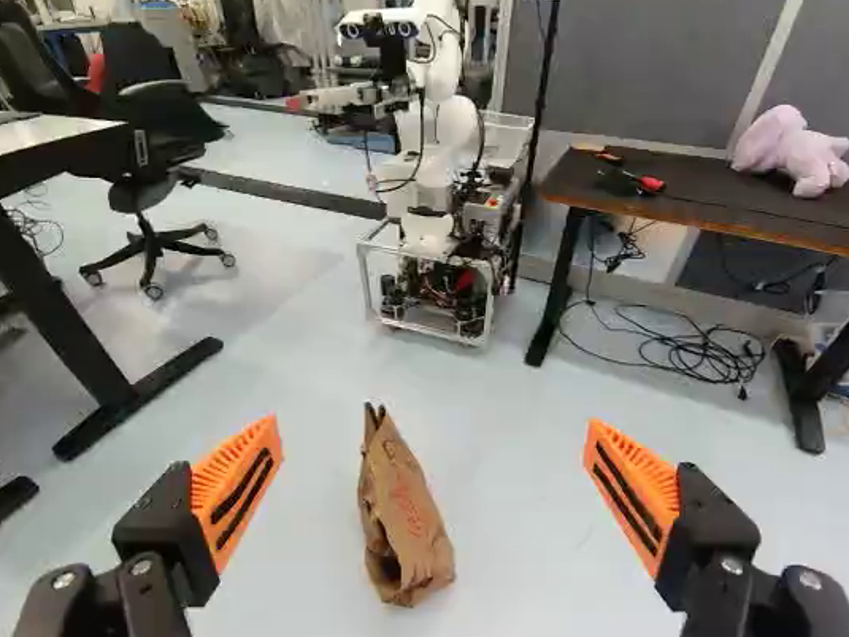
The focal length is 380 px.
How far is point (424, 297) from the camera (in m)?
1.538
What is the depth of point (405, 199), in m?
1.234
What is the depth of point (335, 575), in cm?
89.2
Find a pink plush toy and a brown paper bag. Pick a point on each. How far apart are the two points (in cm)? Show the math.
Pink plush toy: pixel (779, 142), depth ≈ 104.6 cm
Brown paper bag: pixel (410, 552), depth ≈ 68.7 cm
Gap across the image ≈ 139.9 cm
Depth gap = 104.6 - 68.7 = 35.9 cm
Total distance = √(gap across the image² + depth gap²) = √(139.9² + 35.9²) = 144.4 cm
